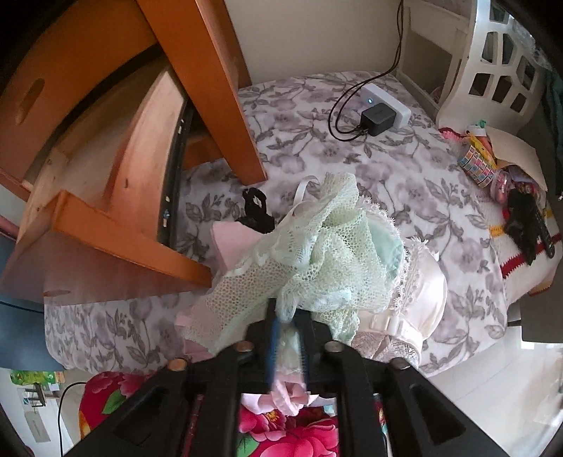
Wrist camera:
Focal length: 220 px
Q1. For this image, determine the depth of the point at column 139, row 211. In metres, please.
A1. 0.111 m

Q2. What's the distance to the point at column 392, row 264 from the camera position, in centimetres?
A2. 13.7 cm

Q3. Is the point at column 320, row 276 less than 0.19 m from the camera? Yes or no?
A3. Yes

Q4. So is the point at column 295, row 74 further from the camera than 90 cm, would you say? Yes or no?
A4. No

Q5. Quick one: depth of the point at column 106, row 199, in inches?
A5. 3.4 in

